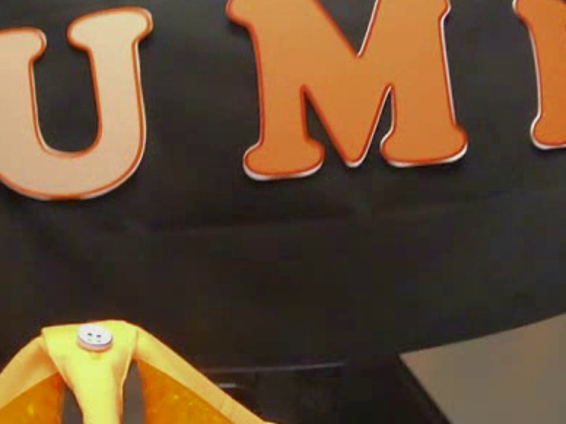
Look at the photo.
I'd like the distance from the camera to the surface at x=378, y=194. Measure in meters. Tell me briefly.
The z-distance from the camera to the surface at x=378, y=194 is 0.756 meters.
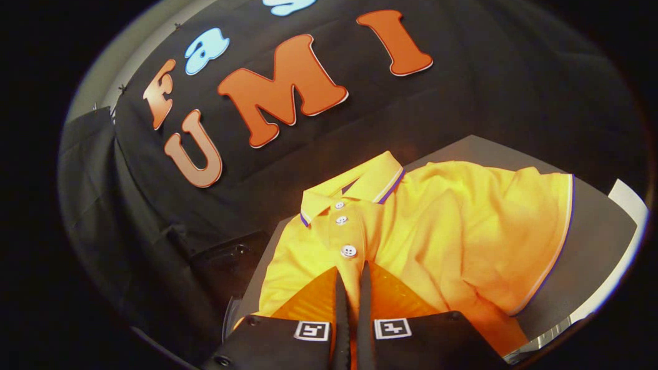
I'd like the distance from the camera to the surface at x=359, y=152. Measure in meters. Tell me briefly.
The z-distance from the camera to the surface at x=359, y=152 is 0.655 meters.
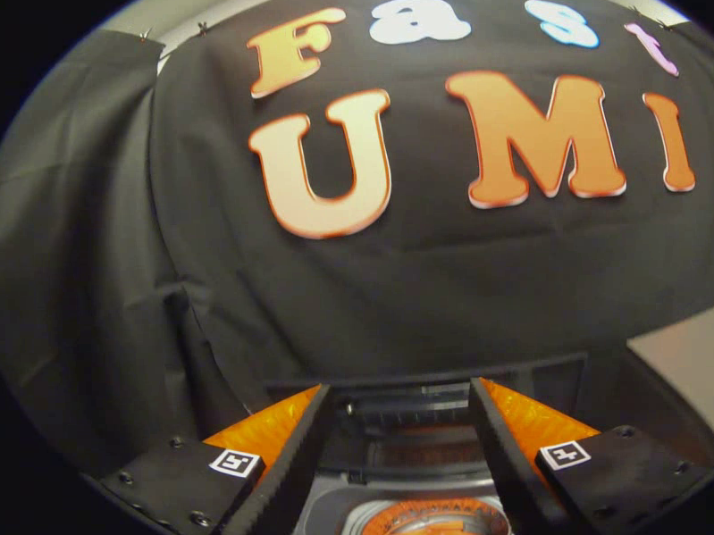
I'd like the distance from the camera to the surface at x=433, y=325. Measure in meters. Tell me briefly.
The z-distance from the camera to the surface at x=433, y=325 is 0.606 meters.
